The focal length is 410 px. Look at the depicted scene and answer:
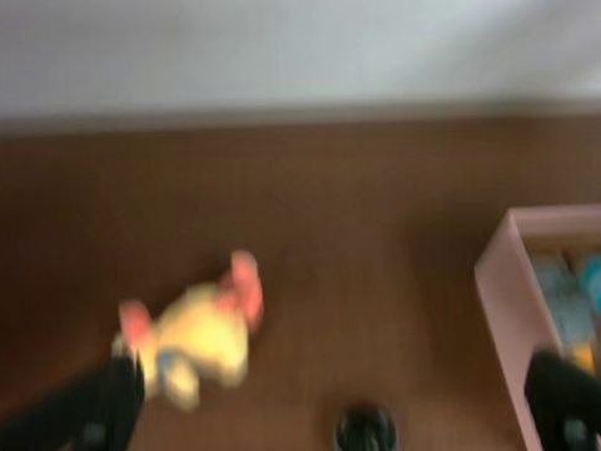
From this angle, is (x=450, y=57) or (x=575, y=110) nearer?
(x=450, y=57)

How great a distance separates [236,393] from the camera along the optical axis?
37.3 cm

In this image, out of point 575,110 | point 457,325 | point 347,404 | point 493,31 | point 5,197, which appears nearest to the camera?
point 347,404

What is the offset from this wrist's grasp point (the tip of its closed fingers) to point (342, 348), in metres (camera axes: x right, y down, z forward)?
(0.033, 0.085, 0.295)

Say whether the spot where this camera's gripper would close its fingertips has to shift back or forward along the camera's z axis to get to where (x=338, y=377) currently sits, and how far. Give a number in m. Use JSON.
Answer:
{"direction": "forward", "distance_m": 0.278}

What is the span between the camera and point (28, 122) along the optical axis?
63.4 cm

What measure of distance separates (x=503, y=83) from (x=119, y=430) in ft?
2.094

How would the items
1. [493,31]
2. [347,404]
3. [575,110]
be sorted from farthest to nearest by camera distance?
[575,110]
[493,31]
[347,404]

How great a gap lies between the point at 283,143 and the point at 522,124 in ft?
1.183

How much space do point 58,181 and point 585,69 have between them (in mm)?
753

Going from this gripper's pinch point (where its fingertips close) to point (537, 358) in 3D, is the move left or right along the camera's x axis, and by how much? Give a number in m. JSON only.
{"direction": "right", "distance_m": 0.046}

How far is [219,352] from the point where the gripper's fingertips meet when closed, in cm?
28.5

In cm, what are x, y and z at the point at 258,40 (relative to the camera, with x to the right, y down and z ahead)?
(-5.3, -23.9, 53.2)

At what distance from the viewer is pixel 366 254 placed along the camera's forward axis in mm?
458

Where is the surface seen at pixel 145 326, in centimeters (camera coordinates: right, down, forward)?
(-13.9, 9.1, 38.0)

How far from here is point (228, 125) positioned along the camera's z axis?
0.625 meters

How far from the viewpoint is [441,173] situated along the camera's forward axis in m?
0.531

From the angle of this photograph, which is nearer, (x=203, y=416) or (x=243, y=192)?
(x=203, y=416)

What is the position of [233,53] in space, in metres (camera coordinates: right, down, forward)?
(-0.087, -0.228, 0.546)

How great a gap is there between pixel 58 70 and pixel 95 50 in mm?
66

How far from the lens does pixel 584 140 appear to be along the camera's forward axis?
55.3 cm

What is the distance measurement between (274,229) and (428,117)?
0.309m

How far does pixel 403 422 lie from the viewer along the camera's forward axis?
34.3cm

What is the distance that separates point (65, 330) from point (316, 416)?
267 millimetres

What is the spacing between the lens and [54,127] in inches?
25.14

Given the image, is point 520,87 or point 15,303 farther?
point 520,87

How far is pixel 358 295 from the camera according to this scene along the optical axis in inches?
16.75
